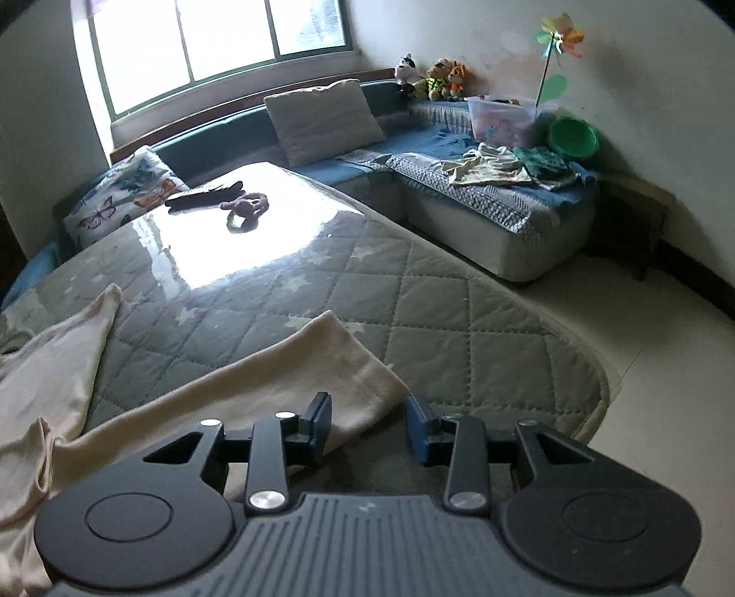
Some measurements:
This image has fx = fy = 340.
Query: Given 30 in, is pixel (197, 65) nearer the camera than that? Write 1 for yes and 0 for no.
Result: 0
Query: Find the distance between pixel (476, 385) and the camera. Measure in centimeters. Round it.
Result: 18 cm
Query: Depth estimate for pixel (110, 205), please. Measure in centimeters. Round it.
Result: 118 cm
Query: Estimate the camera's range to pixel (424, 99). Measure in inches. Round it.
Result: 71 in
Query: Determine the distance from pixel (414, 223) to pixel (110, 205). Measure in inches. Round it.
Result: 57 in
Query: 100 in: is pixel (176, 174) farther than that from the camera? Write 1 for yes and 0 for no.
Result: 0
